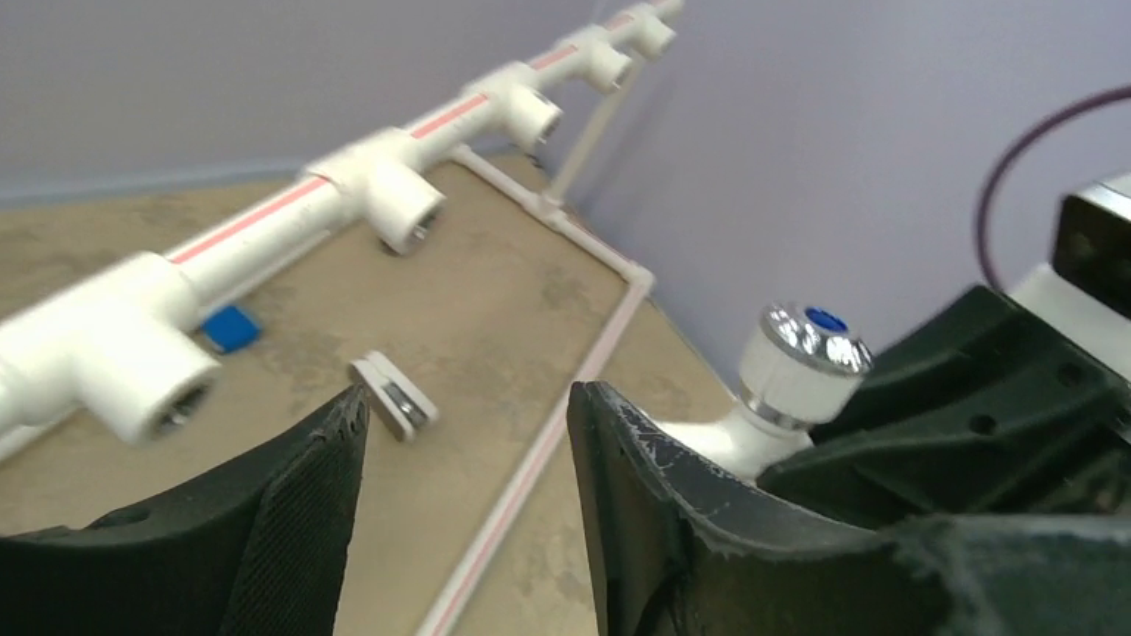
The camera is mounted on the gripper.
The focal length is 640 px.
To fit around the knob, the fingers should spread 1.5 inches.
